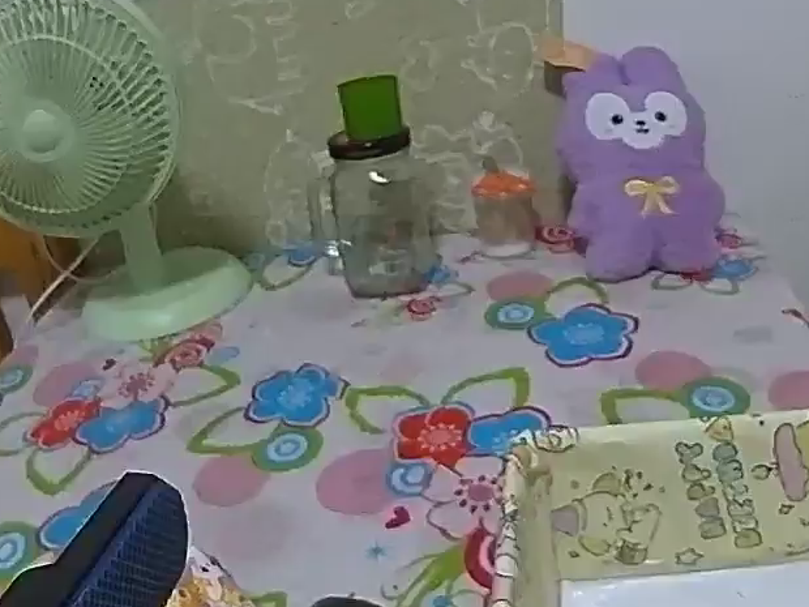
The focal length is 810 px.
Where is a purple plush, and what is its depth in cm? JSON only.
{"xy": [646, 206], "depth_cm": 68.4}
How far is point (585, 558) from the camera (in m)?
0.36
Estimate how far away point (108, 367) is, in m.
0.63
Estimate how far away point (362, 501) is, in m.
0.46
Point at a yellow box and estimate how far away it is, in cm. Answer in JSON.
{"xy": [726, 490], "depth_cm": 34.3}
